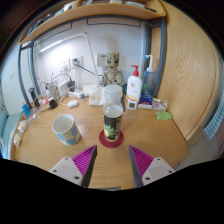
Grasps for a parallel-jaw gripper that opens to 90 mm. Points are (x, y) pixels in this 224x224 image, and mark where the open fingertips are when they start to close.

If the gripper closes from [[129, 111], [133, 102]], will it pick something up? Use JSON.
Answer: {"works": false, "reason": "blocked"}

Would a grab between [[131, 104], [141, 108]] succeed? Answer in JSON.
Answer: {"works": false, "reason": "finger_hits_object"}

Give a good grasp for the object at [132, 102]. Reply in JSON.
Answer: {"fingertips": [[126, 104], [137, 108]]}

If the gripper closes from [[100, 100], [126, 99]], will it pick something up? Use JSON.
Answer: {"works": true}

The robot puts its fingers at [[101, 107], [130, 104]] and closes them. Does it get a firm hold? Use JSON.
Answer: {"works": false, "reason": "slips"}

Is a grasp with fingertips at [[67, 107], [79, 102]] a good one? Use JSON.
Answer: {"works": true}

